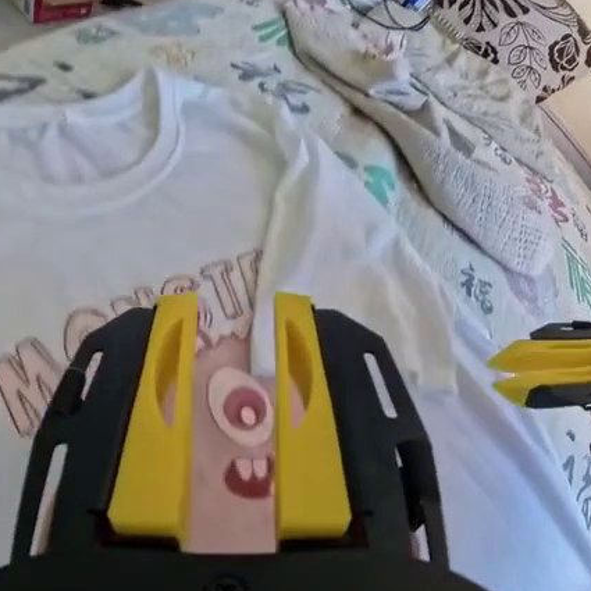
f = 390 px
Operator: What depth would a depth sensor at the camera report for point (516,321)?
Robot: 51.1 cm.
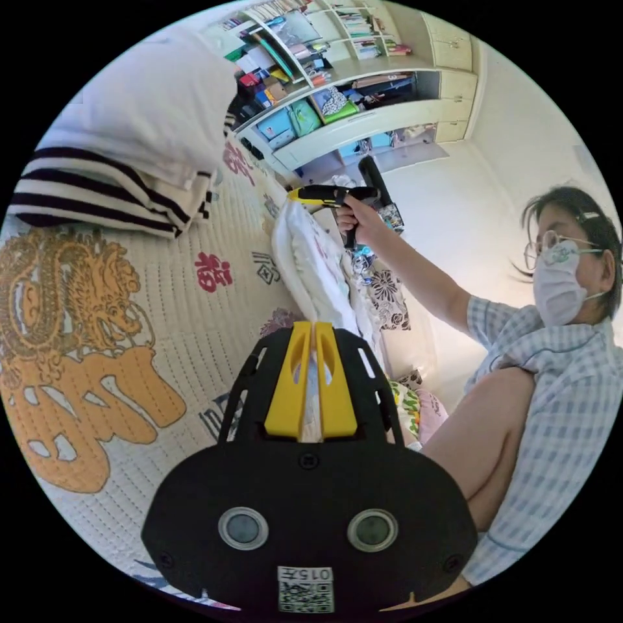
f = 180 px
Operator: What depth would a depth sensor at the camera report for point (452,370)?
Robot: 199.3 cm.
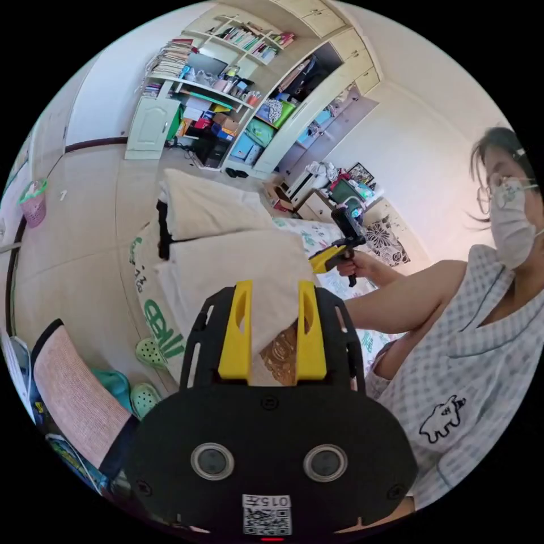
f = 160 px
Operator: What depth would a depth sensor at the camera report for point (367,221)?
Robot: 202.1 cm.
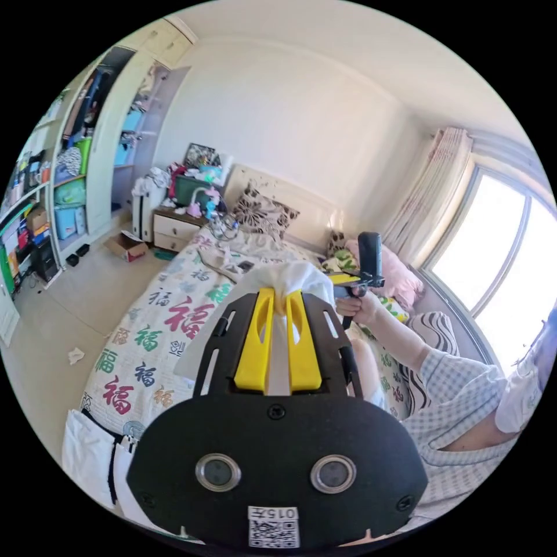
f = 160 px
Operator: What depth would a depth sensor at the camera report for point (268,145)?
Robot: 154.7 cm.
